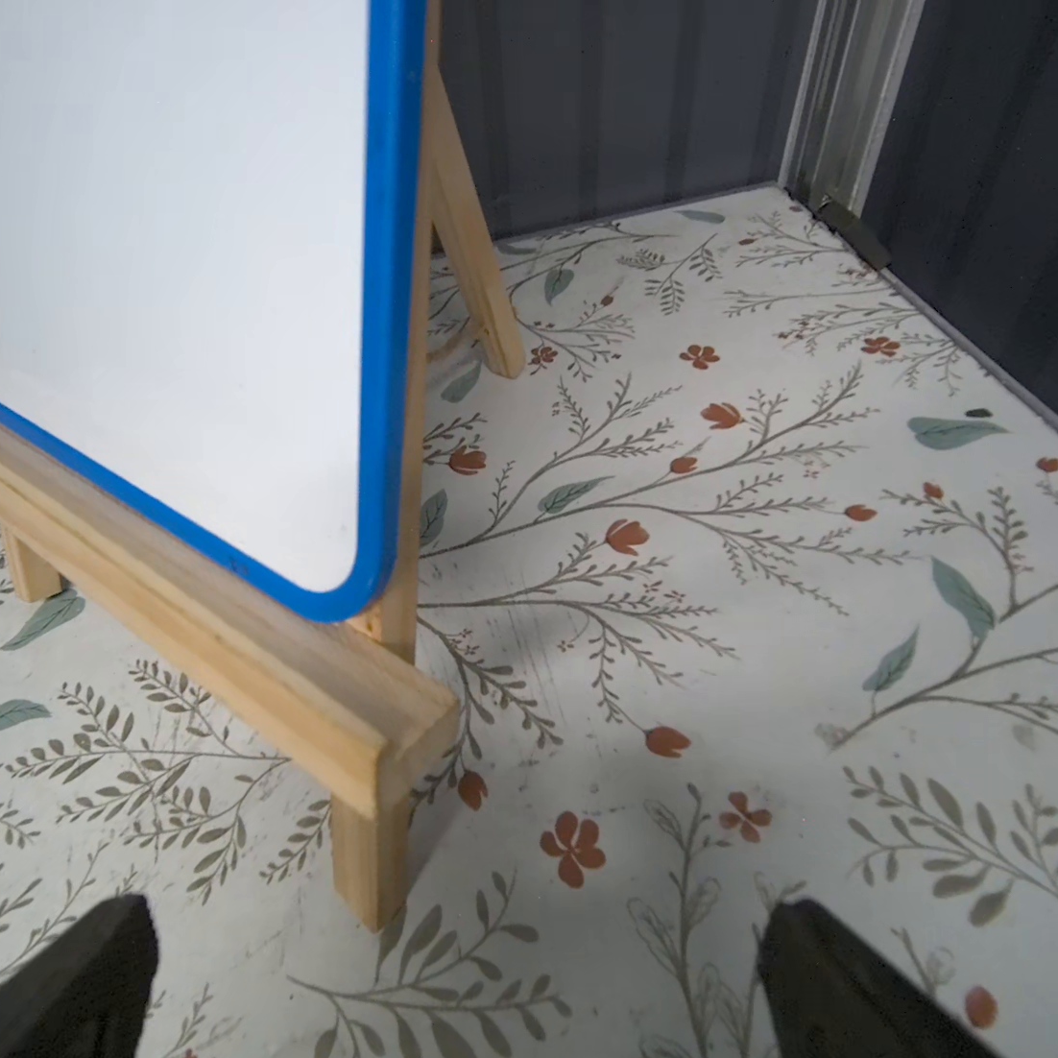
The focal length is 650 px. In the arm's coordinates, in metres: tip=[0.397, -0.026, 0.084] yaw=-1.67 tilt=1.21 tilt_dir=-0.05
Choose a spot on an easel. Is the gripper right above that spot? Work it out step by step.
Easel: at (370, 739)
Spot straight below the gripper: (507, 1035)
Offset right in the image ~ -0.013 m
Offset up in the image ~ 0.022 m
Image right, in the arm's axes = (cos(yaw), sin(yaw)) = (cos(-1.67), sin(-1.67)) = (-0.099, -0.995)
Image up, in the arm's axes = (-sin(yaw), cos(yaw)) = (0.995, -0.099)
Move = offset right * image right + offset up * image up = -0.013 * (-0.099, -0.995) + 0.022 * (0.995, -0.099) = (0.023, 0.011) m
Target = tip + move = (0.397, -0.026) + (0.023, 0.011) = (0.420, -0.015) m
Length of the move = sqrt(0.023**2 + 0.011**2) = 0.025 m
Lined up (within 0.02 m)? 0.025 >= 0.02, so no
